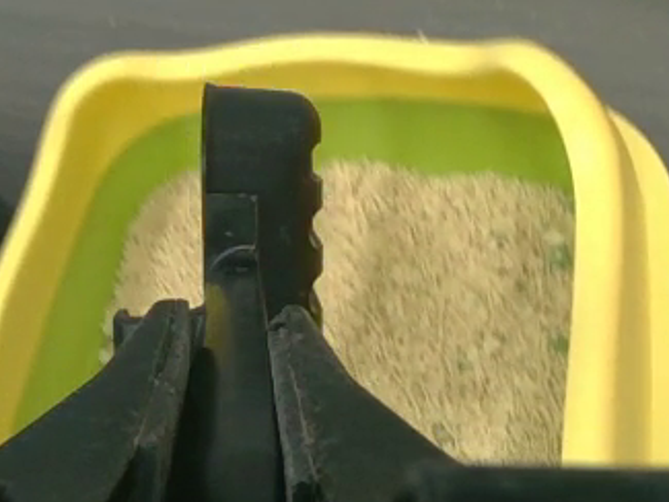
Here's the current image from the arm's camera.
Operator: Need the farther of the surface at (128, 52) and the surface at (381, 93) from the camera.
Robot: The surface at (128, 52)
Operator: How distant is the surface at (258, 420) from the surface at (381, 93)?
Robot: 11.1 in
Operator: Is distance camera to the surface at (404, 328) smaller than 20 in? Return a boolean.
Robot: True
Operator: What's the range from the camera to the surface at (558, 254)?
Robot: 16.2 in
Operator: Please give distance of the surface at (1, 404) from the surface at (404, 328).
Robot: 7.4 in
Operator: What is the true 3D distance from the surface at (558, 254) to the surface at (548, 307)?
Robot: 1.0 in
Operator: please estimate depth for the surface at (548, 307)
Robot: 16.0 in
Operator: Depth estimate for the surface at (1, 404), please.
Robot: 14.3 in
